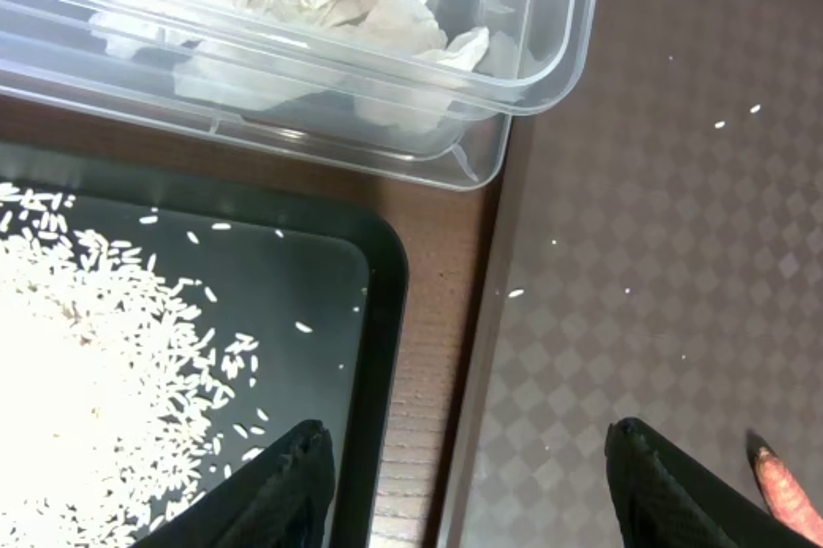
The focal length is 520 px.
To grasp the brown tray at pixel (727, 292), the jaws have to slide right.
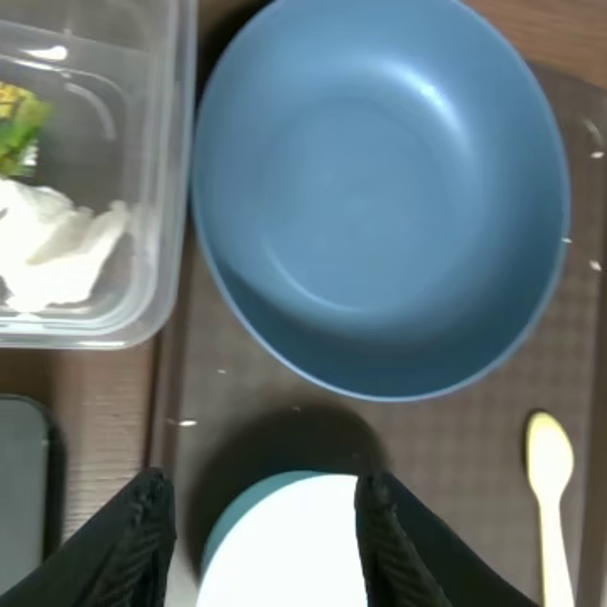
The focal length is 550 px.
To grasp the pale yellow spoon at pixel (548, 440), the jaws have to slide right.
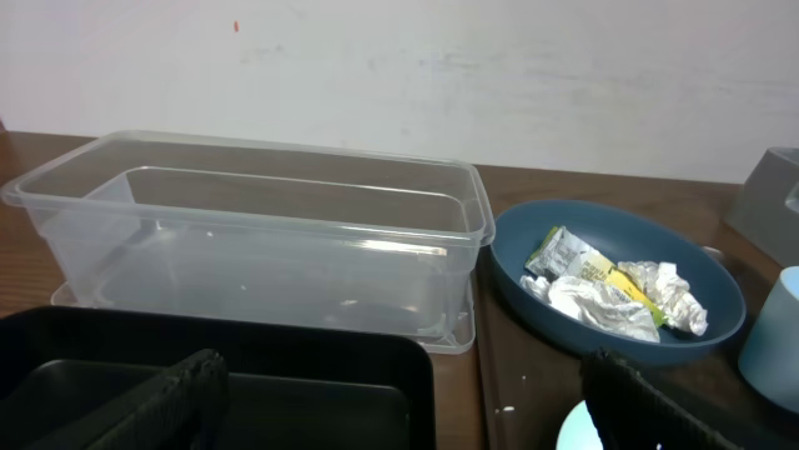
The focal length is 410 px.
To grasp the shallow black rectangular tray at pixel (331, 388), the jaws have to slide left.
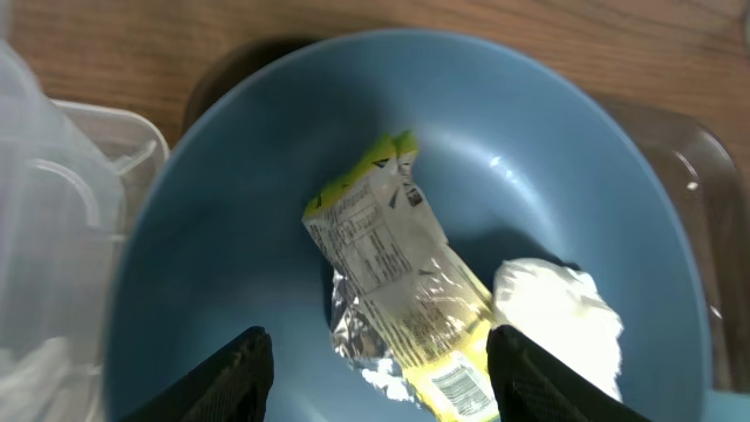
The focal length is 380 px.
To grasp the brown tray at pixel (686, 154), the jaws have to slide right.
